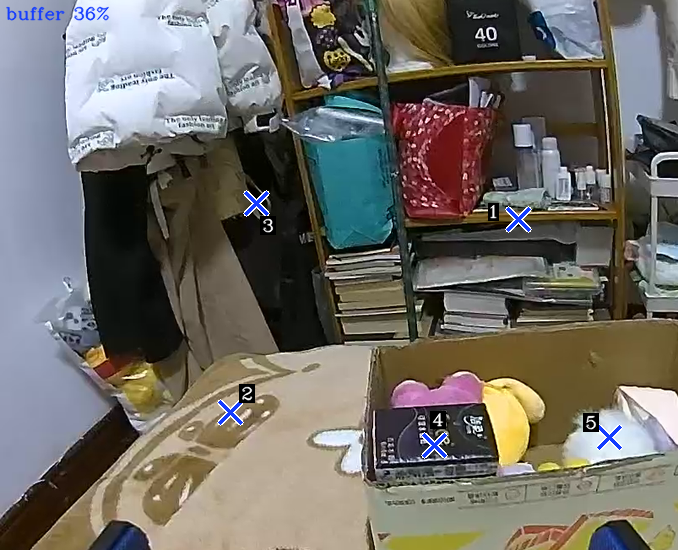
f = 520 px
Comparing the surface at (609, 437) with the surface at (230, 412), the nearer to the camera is the surface at (609, 437).
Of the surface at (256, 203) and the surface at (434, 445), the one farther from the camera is the surface at (256, 203).
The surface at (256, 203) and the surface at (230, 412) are 78.1 cm apart.
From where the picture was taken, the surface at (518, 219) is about 105.8 cm away.
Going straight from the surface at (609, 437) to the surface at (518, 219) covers 86.6 cm.
